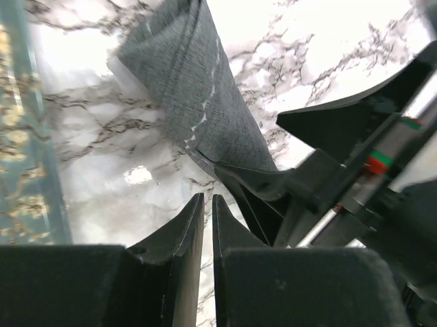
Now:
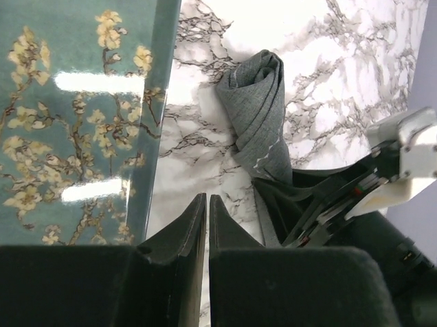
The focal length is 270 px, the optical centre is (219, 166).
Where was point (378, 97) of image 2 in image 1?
[408, 4]
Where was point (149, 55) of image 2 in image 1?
[4, 31]
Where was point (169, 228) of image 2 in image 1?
on the gripper
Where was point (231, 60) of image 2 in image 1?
[146, 7]
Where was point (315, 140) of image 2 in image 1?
[313, 84]
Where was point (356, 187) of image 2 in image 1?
moved
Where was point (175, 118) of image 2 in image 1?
[82, 105]
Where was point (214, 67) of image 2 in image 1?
[121, 23]
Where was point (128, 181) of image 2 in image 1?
[37, 196]
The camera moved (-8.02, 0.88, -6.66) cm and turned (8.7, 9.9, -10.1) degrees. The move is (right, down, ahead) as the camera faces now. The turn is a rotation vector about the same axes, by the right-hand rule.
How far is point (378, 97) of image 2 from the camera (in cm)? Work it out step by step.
In image 1: (408, 4)
Lens distortion: small
With the camera's turn undone = (408, 4) rotated by (-8.7, -9.9, 10.1) degrees = (354, 93)
Disparity in x = 354 − 378 = -24 px
Pixels from centre = 354 − 219 = 135 px
Depth = (focal length × move right − pixels from centre × move ahead) / disparity = (270 × (-8.02) − 135 × (-6.66)) / (-24) = (-2165.4 − (-899.1)) / (-24) = -1266.3 / (-24) = 52.8 cm
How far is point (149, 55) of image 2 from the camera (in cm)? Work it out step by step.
In image 1: (4, 31)
Lens distortion: small
With the camera's turn undone = (4, 31) rotated by (-8.7, -9.9, 10.1) degrees = (-35, 21)
Disparity in x = -35 − 149 = -184 px
Pixels from centre = -35 − 219 = -254 px
Depth = (focal length × move right − pixels from centre × move ahead) / disparity = (270 × (-8.02) − (-254) × (-6.66)) / (-184) = (-2165.4 − 1691.64) / (-184) = -3857.04 / (-184) = 21.0 cm
